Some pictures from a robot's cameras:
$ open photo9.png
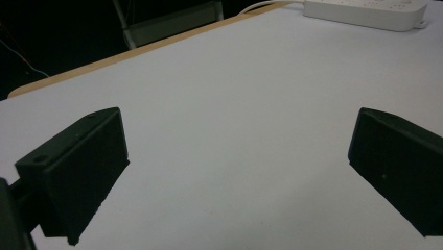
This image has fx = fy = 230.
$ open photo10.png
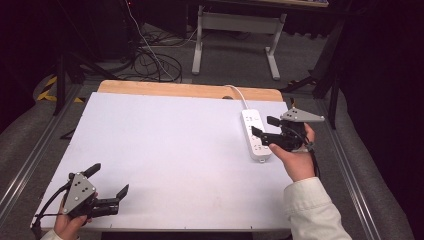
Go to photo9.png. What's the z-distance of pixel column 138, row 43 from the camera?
171.8 centimetres
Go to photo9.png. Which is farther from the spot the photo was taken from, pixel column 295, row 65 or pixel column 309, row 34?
pixel column 309, row 34
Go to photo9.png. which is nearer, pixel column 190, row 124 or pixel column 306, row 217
pixel column 306, row 217
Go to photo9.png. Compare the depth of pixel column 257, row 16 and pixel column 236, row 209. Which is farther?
pixel column 257, row 16
